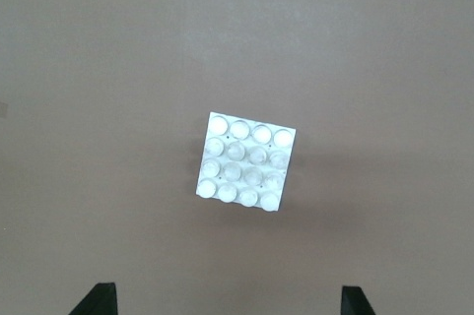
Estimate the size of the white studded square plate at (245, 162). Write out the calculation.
Physical size ≈ 12.6 cm
Edges: (203, 154), (287, 171)
Apparent size = √((287 - 203)² + (171 - 154)²) = 86 px
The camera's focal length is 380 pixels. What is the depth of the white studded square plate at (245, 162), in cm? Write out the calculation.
Distance = focal length · physical size / apparent size = 380 · 12.6 / 86 = 55.7 cm
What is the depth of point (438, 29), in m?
0.53
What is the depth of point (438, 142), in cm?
55.9
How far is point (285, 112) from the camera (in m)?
0.56
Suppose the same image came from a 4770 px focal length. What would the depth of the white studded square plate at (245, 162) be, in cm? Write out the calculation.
Distance = focal length · physical size / apparent size = 4770 · 12.6 / 86 = 698.9 cm
